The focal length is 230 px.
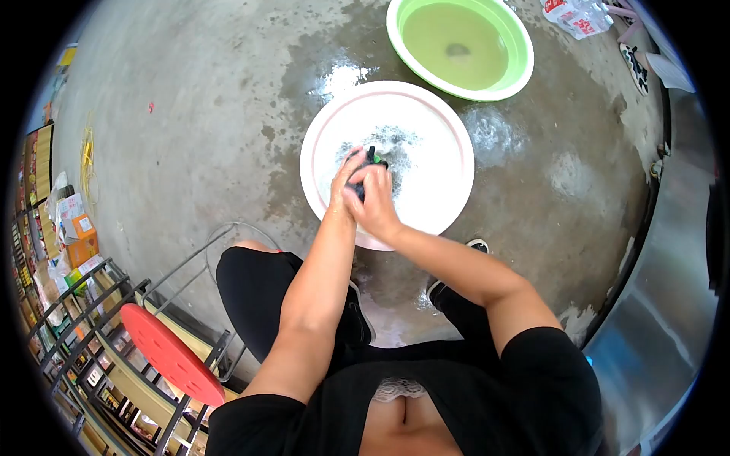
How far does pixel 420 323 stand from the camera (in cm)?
76.2

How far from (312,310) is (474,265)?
25.1cm

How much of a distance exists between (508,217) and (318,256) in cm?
54.1

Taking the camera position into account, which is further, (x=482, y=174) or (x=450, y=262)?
(x=482, y=174)

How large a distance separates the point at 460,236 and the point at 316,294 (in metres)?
0.45

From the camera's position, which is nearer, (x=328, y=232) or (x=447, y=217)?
(x=328, y=232)

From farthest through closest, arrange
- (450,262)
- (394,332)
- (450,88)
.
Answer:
1. (394,332)
2. (450,88)
3. (450,262)

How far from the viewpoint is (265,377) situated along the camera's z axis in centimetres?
20.6

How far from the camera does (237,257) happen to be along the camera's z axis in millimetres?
360

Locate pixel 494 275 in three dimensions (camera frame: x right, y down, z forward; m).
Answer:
(0.186, 0.058, 0.308)

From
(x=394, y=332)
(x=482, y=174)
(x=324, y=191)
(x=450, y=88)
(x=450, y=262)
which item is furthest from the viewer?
(x=394, y=332)

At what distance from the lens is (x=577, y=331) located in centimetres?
79.5

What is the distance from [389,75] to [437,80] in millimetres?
144

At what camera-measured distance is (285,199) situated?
0.61 metres

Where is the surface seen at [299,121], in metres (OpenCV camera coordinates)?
(-0.178, -0.296, 0.530)

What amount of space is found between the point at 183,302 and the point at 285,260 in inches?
34.29

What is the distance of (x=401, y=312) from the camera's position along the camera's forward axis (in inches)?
29.19

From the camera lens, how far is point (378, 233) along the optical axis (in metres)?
0.38

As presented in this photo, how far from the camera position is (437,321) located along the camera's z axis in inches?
29.88

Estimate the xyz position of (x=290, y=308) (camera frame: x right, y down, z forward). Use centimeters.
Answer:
(-11.8, 10.9, 32.7)

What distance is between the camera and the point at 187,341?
71.2 centimetres

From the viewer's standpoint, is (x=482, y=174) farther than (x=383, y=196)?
Yes

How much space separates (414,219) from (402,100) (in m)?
0.26
